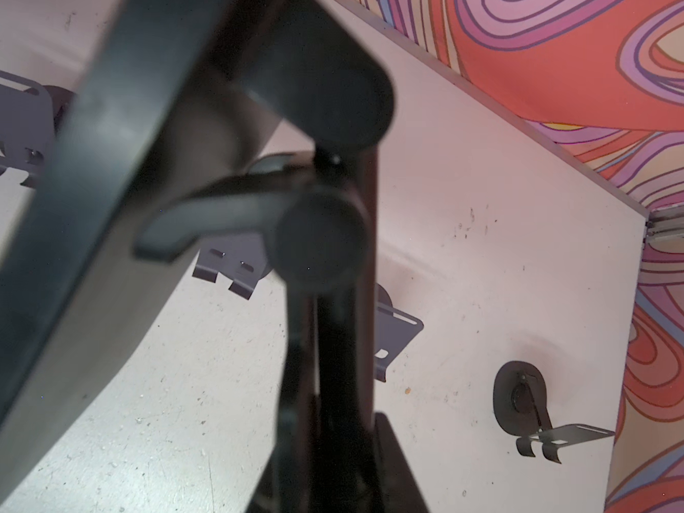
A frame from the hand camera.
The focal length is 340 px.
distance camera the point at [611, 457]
0.476 metres
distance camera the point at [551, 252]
0.490 metres
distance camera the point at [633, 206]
0.570 metres
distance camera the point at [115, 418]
0.317 metres
